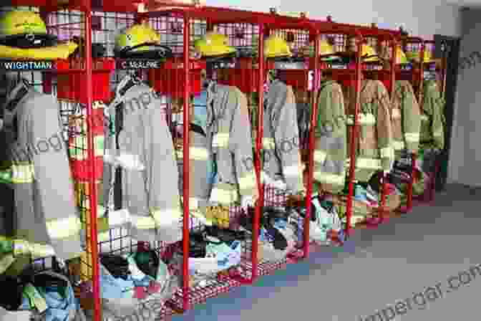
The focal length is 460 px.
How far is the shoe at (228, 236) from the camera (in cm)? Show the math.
Edge pixels: (204, 230), (246, 237)
Actual span across the line of sight ~ 35.8 cm
Apparent span = sqrt((246 - 204)**2 + (237 - 230)**2) = 43 px
Depth = focal length * actual span / apparent span = 460 * 35.8 / 43 = 383.0 cm
